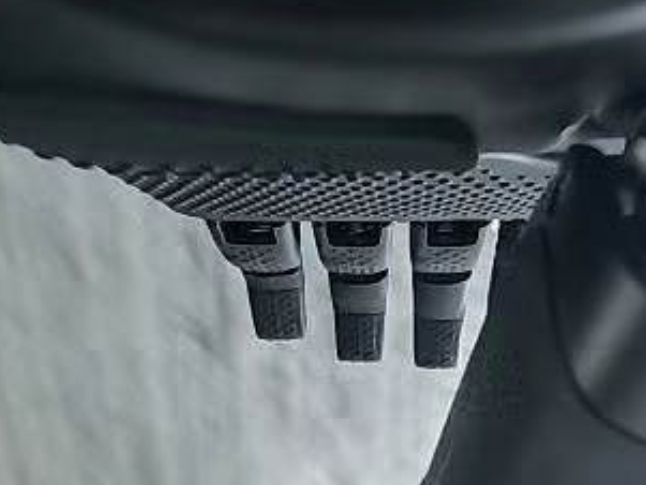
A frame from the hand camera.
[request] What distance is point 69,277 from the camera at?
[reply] The distance between the lens and point 69,277 is 627 millimeters.
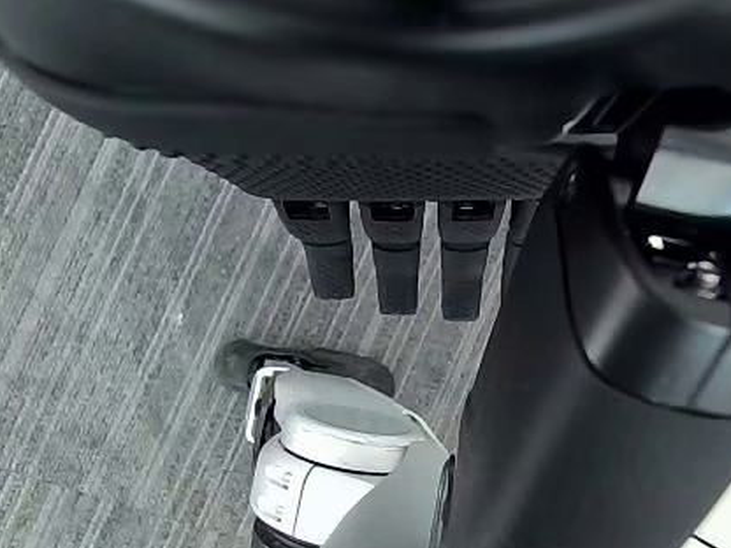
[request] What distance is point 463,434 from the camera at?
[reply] The distance between the lens and point 463,434 is 90 millimeters.
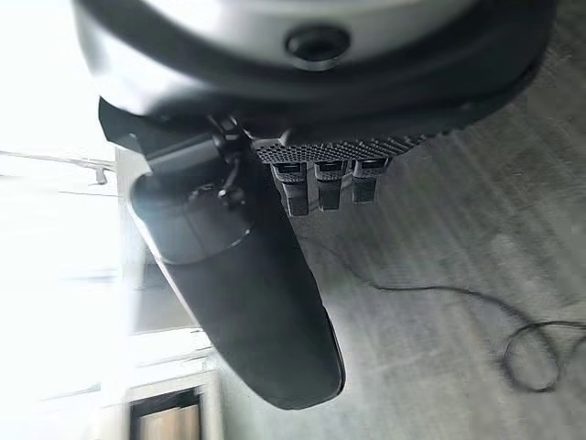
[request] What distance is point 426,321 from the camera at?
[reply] The distance between the lens and point 426,321 is 731 millimeters.
